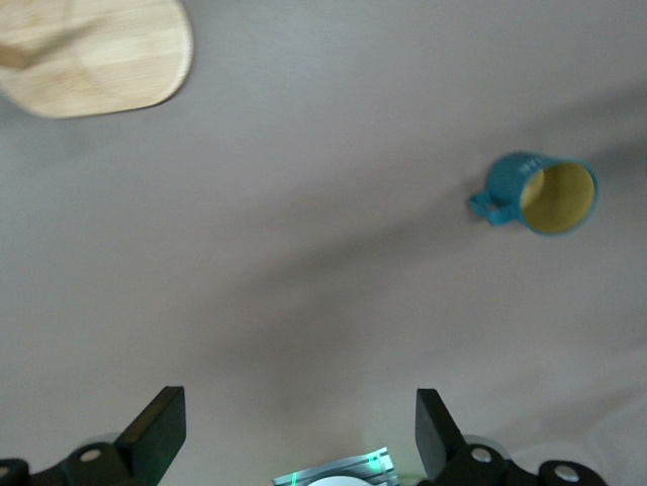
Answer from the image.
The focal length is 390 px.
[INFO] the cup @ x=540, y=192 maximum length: 4.6 in
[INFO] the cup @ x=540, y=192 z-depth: 18.5 in
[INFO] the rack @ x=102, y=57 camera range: 16.6 in
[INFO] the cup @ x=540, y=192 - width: 3.1 in
